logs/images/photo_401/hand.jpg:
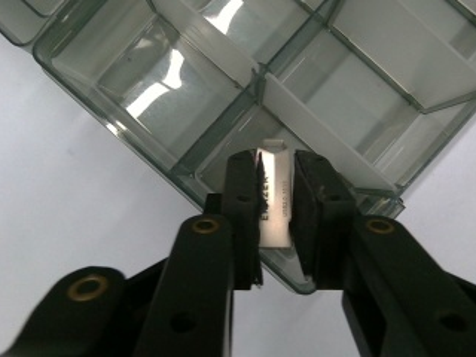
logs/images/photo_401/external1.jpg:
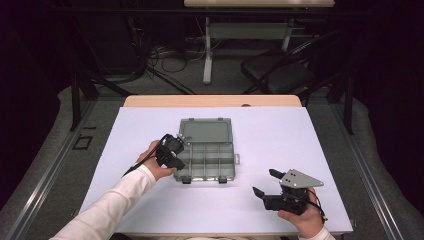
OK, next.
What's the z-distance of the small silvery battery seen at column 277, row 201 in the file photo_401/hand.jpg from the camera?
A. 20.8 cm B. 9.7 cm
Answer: B
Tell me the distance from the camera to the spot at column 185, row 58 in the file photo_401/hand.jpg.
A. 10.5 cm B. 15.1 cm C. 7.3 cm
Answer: B
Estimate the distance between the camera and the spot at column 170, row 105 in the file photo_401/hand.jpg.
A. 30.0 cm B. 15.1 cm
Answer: B
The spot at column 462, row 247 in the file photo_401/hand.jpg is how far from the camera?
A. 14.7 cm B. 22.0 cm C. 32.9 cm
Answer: A
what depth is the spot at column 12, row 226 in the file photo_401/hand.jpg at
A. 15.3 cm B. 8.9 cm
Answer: A
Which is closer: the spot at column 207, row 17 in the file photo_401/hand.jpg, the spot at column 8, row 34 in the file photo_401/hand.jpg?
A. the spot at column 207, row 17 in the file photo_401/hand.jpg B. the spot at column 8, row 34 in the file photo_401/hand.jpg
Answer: B
